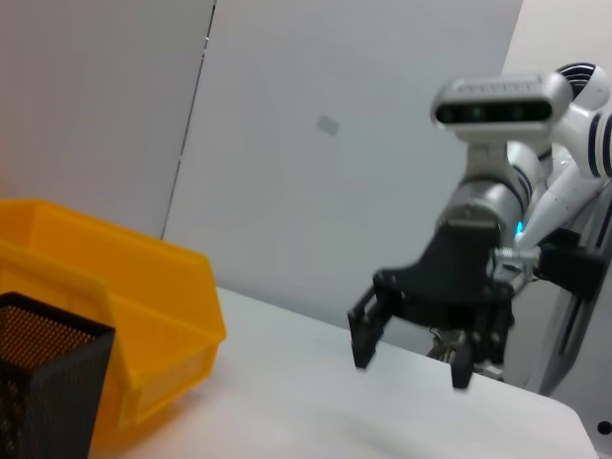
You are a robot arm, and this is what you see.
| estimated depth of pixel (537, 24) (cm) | 235 |
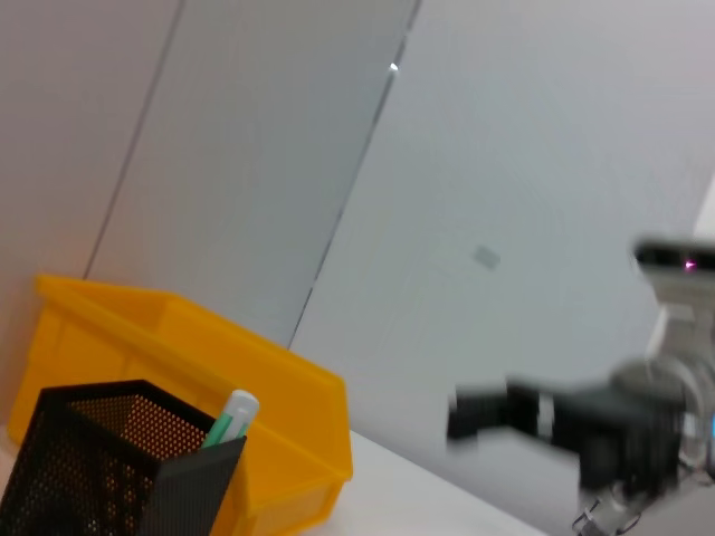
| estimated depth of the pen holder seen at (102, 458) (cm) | 29 |
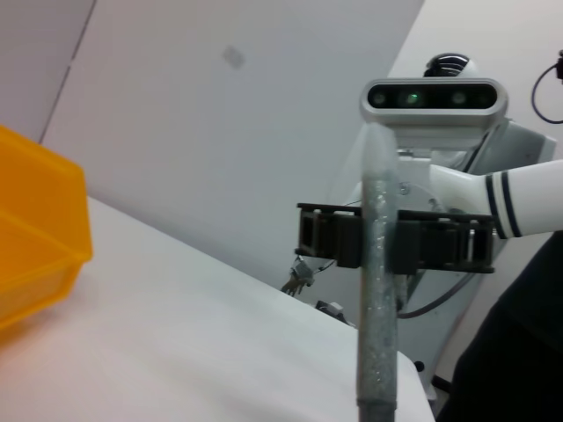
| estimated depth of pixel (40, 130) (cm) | 74 |
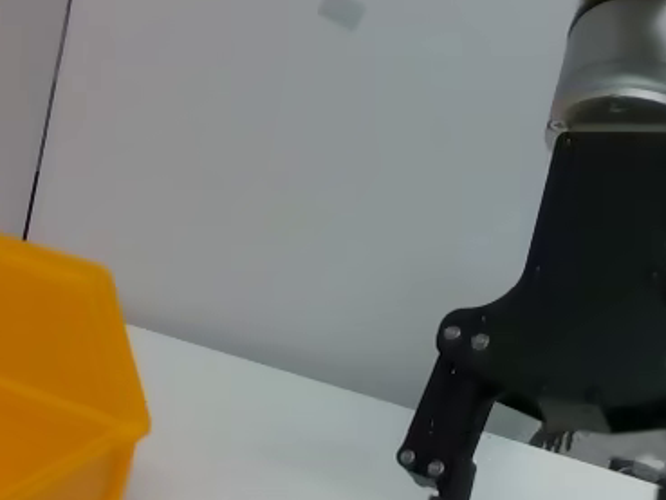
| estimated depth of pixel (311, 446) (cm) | 66 |
